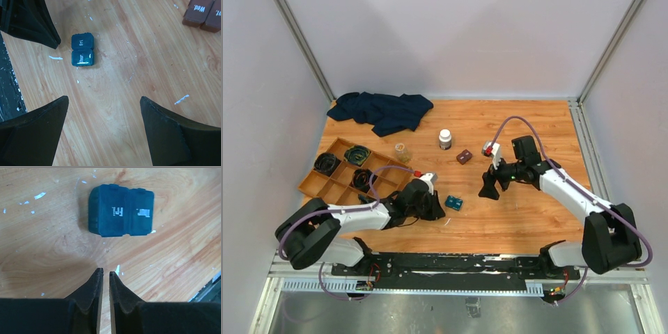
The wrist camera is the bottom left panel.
Please identify which of the table near (32, 248) and pixel (103, 322) is nearest the camera. Tell me briefly.
=> Going with the table near (32, 248).
distance from the table near (32, 248) to pixel (73, 187)? Tell me briefly.
=> Looks like 5.9 centimetres.
Where along the depth axis is pixel (157, 182), counting from the camera? Tell me briefly.
=> Depth: 18.2 centimetres.
how far apart pixel (103, 322) and pixel (100, 279)
Answer in a sentence.
=> That's roughly 7.5 centimetres.
